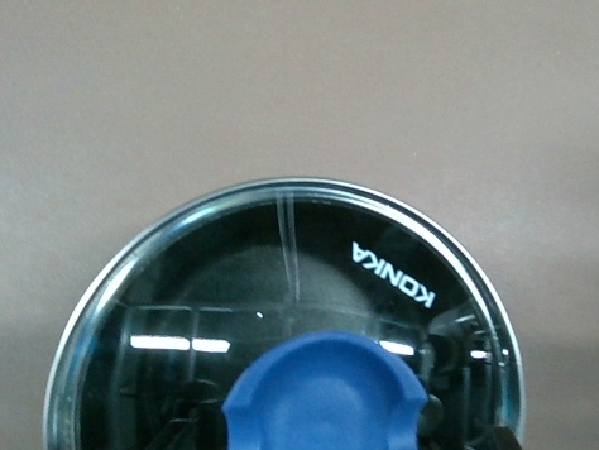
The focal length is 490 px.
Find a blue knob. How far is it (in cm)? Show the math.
Position in the image: (326, 445)
Endpoints: (228, 446), (417, 446)
Span in the image = 417 - 228 = 189 px
Actual span: about 5.0 cm
Depth = focal length * actual span / span in the image = 490 * 5.0 / 189 = 13.0 cm
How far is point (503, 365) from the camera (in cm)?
17.0
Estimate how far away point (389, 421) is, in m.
0.13
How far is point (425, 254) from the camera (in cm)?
17.0
